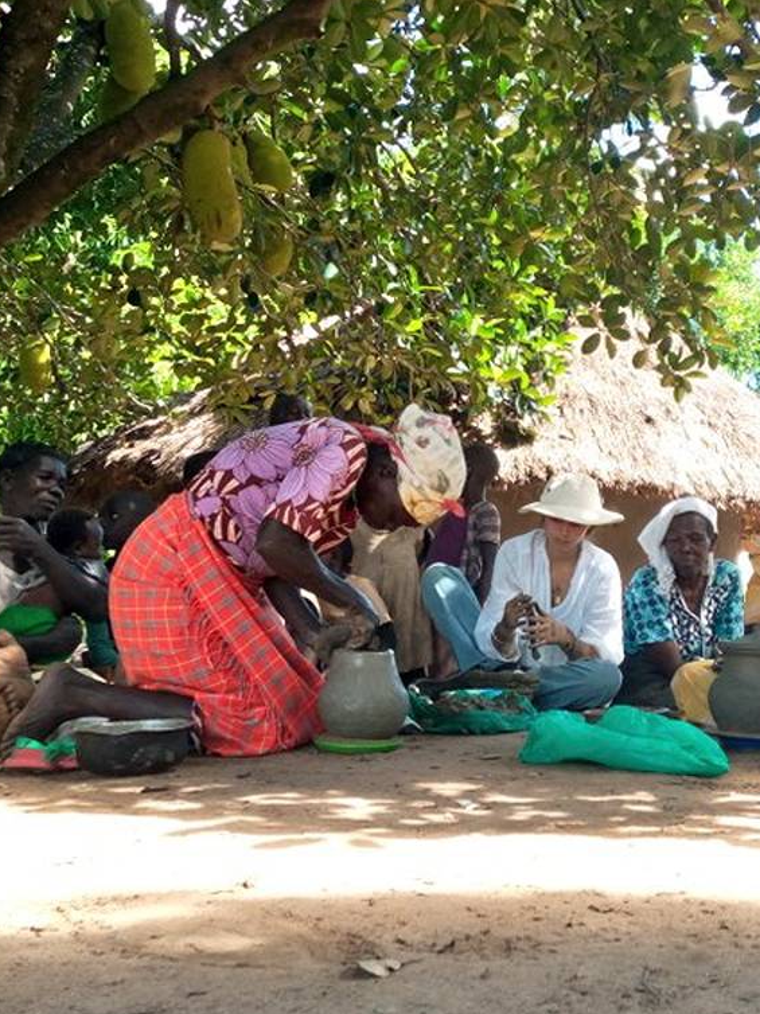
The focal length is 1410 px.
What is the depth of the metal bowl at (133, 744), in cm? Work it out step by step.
Edges: (74, 747), (195, 746)
Physical size ≈ 38.0 cm
Size in the image = sqrt((195 - 74)^2 + (747 - 746)^2) = 121 px
Depth = focal length * physical size / size in the image = 1410 * 38.0 / 121 = 442.8 cm
